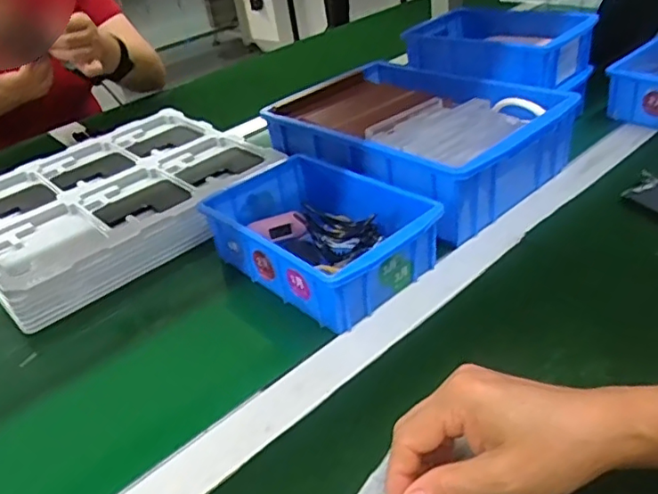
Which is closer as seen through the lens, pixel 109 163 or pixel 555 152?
pixel 555 152

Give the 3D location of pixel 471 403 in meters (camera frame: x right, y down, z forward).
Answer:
(0.071, 0.078, 0.294)

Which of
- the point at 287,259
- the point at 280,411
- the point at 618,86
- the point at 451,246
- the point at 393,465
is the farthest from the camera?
the point at 618,86

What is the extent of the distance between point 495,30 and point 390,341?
0.539 metres

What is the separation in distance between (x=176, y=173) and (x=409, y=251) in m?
0.314

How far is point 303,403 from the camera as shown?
16.02 inches

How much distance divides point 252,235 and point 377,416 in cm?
17.9

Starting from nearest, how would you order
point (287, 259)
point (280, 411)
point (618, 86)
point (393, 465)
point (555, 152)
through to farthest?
point (393, 465) < point (280, 411) < point (287, 259) < point (555, 152) < point (618, 86)

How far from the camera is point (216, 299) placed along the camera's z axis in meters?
0.557

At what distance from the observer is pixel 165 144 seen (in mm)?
739

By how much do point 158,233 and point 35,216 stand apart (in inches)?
6.15

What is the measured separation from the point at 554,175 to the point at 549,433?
412 mm

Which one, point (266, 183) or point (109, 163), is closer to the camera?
point (266, 183)

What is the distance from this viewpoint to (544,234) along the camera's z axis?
1.740ft

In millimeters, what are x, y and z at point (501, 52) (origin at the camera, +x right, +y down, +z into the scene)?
(198, -223, 663)

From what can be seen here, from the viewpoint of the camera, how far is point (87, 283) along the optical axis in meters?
0.522

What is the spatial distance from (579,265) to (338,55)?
4.323 ft

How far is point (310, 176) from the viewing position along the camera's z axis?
1.982ft

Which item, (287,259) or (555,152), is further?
(555,152)

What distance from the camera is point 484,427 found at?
0.289m

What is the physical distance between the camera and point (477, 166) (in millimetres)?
517

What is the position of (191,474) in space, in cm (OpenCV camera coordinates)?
(-8.7, 14.4, 37.2)

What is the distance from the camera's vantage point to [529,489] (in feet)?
0.925
